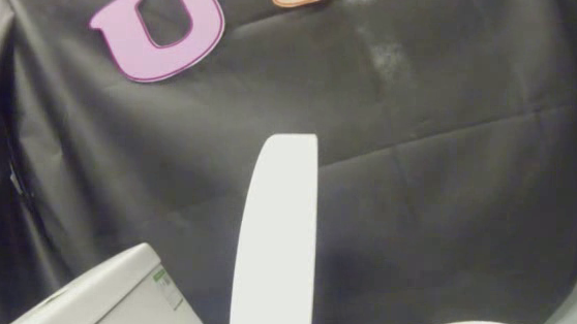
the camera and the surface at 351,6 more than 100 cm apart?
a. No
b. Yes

a.

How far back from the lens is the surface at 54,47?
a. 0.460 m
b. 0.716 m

b.

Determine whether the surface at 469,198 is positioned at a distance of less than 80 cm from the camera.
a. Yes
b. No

a.

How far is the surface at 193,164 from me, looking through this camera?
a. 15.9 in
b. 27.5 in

b.

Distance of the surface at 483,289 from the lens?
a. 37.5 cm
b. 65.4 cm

b.

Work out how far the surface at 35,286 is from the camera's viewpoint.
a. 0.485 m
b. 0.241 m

a.

